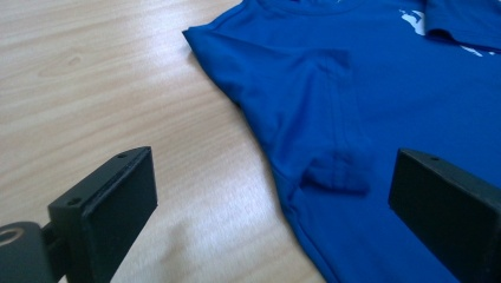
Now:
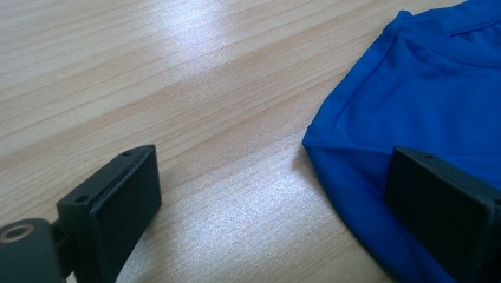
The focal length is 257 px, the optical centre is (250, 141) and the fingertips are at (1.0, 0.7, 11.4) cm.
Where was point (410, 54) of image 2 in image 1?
[258, 6]
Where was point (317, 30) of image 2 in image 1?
out of view
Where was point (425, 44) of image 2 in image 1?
[266, 0]
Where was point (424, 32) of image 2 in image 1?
out of view
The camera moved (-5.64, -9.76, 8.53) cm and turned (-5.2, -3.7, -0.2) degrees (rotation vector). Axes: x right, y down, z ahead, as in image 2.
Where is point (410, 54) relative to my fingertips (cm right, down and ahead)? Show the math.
Match in image 1: (258, 6)
Lens distortion: small
Corrected for the turn = (258, 6) rotated by (5.2, 3.7, 0.2) degrees = (276, -26)
Disparity in x = 276 - 410 = -134 px
Pixels from centre = 276 - 250 = 26 px
Depth = (focal length · move right - pixels from centre · move ahead) / disparity = (257 · (-5.64) - 26 · 8.53) / (-134) = (-1449.48 - 221.78) / (-134) = -1671.26 / (-134) = 12.5 cm
Right of the camera = (x - centre x) · depth / focal length = (410 - 250) · 12.5 / 257 = 7.8 cm
Down from the camera = (y - centre y) · depth / focal length = (54 - 141) · 12.5 / 257 = -4.2 cm
From the fingertips = (right, down, depth) - fingertips = (7.8, -4.2, 12.5) - (1.0, 0.7, 11.4) = (6.8, -4.9, 1.1) cm
Between the fingers? no
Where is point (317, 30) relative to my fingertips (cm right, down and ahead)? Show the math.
Match in image 1: out of view, so can't triangulate
Depth by eye ≈ 14.5 cm
Right of the camera = (x - centre x) · depth / focal length = (317 - 250) · 14.5 / 257 = 3.8 cm
Down from the camera = (y - centre y) · depth / focal length = (30 - 141) · 14.5 / 257 = -6.3 cm
From the fingertips = (right, down, depth) - fingertips = (3.8, -6.3, 14.5) - (1.0, 0.7, 11.4) = (2.8, -7.0, 3.1) cm
Between the fingers? no
